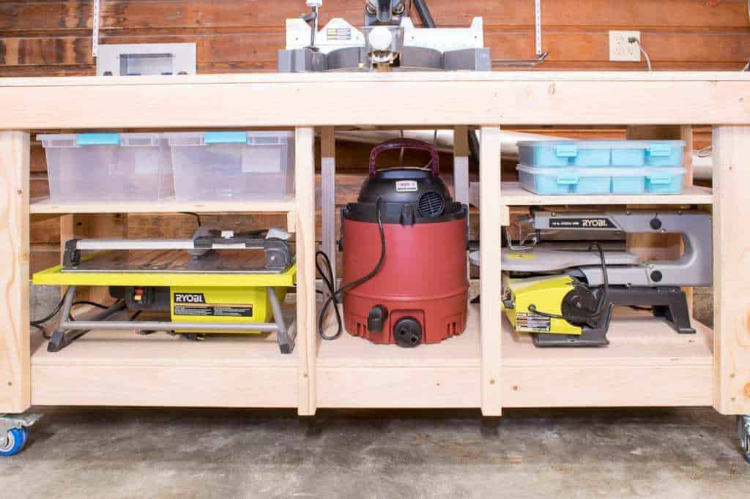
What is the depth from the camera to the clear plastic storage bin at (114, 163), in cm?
118.3
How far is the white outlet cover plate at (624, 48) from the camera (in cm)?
204.5
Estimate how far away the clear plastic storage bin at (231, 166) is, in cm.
117.1
